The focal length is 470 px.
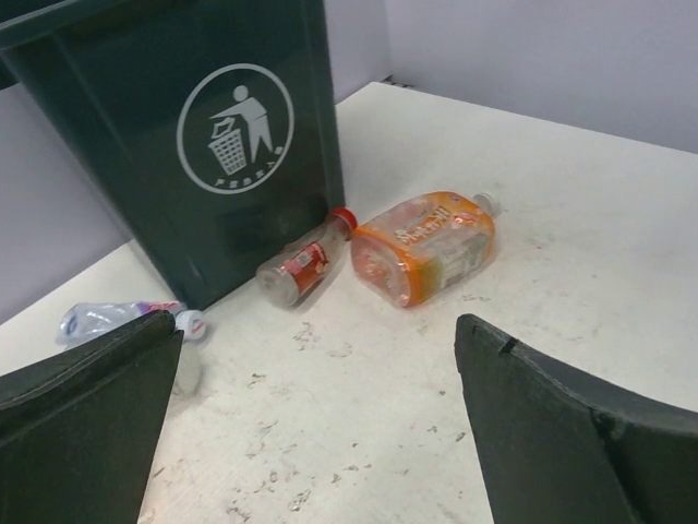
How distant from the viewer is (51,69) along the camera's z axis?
0.33 m

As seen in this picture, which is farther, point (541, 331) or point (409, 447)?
point (541, 331)

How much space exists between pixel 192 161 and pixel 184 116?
4.4 cm

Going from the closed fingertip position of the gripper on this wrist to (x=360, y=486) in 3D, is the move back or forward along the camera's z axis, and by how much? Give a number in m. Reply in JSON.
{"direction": "forward", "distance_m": 0.243}

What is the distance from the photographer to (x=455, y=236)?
523 millimetres

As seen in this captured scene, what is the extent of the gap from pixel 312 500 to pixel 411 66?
0.81 m

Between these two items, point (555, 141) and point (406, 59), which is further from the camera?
point (406, 59)

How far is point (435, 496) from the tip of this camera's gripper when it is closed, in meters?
0.29

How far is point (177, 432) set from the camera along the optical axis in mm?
453

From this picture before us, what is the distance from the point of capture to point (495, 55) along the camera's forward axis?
0.79 m

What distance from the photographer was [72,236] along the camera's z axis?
0.64 m

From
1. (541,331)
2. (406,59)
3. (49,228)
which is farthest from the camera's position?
(406,59)

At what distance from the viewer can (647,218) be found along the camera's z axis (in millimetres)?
556

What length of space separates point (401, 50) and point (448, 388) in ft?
2.34

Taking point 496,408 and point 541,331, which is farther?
point 541,331

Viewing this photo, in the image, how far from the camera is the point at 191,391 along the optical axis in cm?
48.0

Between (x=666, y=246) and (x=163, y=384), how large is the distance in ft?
1.84

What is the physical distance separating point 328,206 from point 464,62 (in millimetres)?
426

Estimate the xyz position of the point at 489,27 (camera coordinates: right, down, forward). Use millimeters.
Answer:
(226, -379, 774)

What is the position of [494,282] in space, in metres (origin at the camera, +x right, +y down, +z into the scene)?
(0.160, 0.022, 0.526)

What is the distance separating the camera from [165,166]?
0.43 m

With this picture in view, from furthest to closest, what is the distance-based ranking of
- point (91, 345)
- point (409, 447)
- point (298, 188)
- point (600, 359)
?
point (298, 188)
point (600, 359)
point (409, 447)
point (91, 345)

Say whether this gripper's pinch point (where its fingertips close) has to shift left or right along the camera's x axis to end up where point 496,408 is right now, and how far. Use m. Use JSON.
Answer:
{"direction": "right", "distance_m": 0.046}

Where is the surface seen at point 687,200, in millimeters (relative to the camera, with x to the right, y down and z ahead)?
(397, -72, 566)

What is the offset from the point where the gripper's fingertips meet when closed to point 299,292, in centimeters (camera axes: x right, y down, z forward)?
(-4.4, 1.4, 36.8)

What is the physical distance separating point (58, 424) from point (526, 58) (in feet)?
2.74

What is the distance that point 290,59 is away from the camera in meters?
0.46
